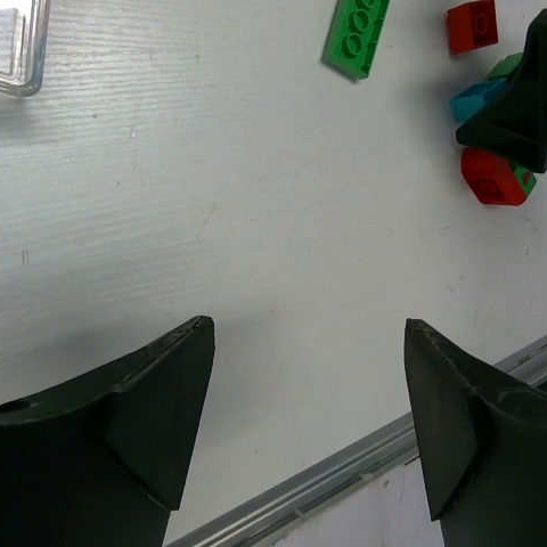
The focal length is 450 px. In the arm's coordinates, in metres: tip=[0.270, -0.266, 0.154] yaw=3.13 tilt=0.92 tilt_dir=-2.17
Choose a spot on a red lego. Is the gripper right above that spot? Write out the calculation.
Red lego: at (472, 22)
Spot straight below the gripper: (174, 274)
Error right in the image: about 0.218 m
Error up in the image: about 0.176 m
Image right, in the arm's axes = (cos(yaw), sin(yaw)) = (cos(3.13), sin(3.13)) = (-1.000, 0.012)
Image up, in the arm's axes = (-sin(yaw), cos(yaw)) = (-0.012, -1.000)
Move = error right * image right + error up * image up = 0.218 * (-1.000, 0.012) + 0.176 * (-0.012, -1.000) = (-0.220, -0.173) m
Target = tip + move = (0.270, -0.266) + (-0.220, -0.173) = (0.050, -0.439) m
Length of the move = sqrt((-0.220)^2 + (-0.173)^2) = 0.280 m
Lined up (within 0.02 m)? 0.280 >= 0.02, so no
